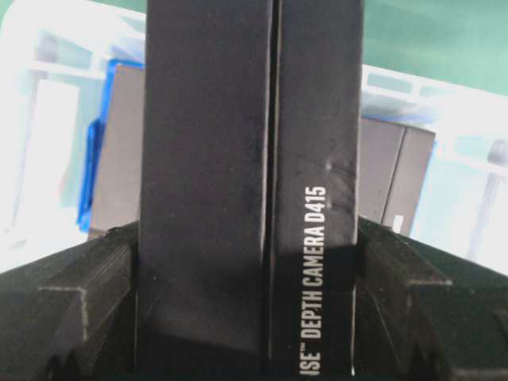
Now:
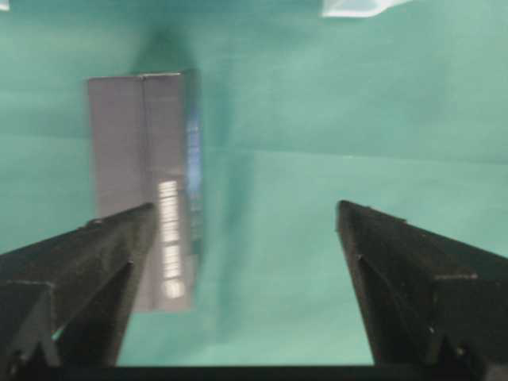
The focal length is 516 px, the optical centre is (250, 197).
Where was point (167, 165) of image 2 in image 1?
out of view
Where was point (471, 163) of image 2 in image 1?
out of view
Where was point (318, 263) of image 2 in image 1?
out of view
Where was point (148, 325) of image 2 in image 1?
out of view
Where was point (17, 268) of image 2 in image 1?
on the gripper
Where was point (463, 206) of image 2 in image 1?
out of view
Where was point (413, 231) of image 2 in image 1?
on the gripper
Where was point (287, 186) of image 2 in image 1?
out of view
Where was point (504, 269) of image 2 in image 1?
on the gripper
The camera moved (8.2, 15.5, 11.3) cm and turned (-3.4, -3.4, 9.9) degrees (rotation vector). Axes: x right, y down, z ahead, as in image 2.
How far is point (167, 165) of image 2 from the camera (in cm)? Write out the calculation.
Match in image 1: out of view, so can't triangulate
Estimated depth ≈ 29.6 cm
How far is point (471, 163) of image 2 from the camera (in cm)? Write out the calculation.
Match in image 1: out of view, so can't triangulate
Estimated depth ≈ 38.2 cm
